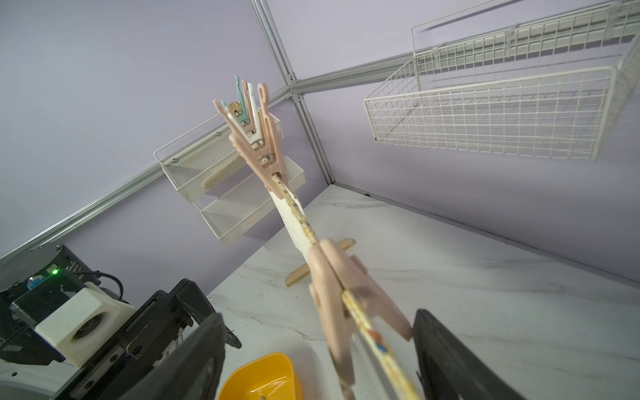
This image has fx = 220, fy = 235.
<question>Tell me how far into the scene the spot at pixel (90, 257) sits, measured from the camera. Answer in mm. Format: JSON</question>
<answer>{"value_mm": 601}</answer>
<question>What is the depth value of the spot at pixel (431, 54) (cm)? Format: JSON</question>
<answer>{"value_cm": 40.1}</answer>
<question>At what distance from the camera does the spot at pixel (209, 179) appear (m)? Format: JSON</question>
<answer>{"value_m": 0.597}</answer>
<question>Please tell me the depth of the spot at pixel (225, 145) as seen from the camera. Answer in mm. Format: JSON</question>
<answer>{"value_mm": 710}</answer>
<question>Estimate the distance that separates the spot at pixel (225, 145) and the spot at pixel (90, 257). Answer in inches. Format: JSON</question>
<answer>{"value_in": 17.9}</answer>
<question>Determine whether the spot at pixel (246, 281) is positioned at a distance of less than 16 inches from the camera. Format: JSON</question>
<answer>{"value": false}</answer>
